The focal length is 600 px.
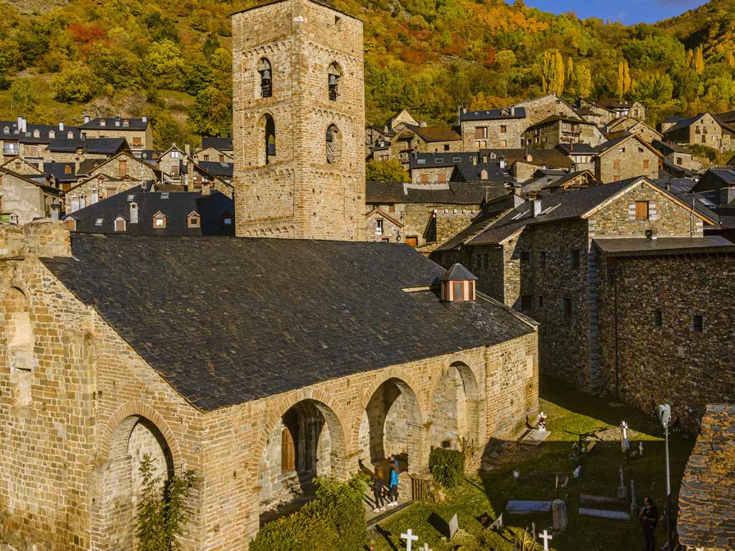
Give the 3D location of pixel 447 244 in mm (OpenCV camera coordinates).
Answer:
(5858, -2270, 44097)

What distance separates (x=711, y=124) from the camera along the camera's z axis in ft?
254

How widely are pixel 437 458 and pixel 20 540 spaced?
10.6 meters

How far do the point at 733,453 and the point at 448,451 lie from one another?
9.07 metres

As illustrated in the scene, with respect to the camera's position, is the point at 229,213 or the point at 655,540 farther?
the point at 229,213

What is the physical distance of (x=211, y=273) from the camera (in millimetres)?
15236

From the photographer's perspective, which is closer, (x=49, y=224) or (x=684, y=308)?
(x=49, y=224)

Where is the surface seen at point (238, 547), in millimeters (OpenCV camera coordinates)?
(-2517, 5314, 11595)

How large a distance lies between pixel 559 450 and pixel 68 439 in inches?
574

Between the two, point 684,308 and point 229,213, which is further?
point 229,213

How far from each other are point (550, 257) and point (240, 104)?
1594 cm

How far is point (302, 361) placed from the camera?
44.5 ft

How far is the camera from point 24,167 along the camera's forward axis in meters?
59.1

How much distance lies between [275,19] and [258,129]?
4232 millimetres

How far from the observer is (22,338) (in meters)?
12.7

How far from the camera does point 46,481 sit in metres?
12.3

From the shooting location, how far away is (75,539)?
1194 centimetres

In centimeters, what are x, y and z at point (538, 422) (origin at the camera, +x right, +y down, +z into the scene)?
(616, 529, 2161)

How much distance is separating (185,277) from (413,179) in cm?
5382

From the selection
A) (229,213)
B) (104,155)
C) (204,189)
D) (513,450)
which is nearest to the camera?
(513,450)

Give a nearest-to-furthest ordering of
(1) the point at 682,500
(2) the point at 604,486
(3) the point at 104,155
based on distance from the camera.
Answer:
(1) the point at 682,500 → (2) the point at 604,486 → (3) the point at 104,155

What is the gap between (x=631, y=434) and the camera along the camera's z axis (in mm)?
20047

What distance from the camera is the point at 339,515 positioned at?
42.5 feet
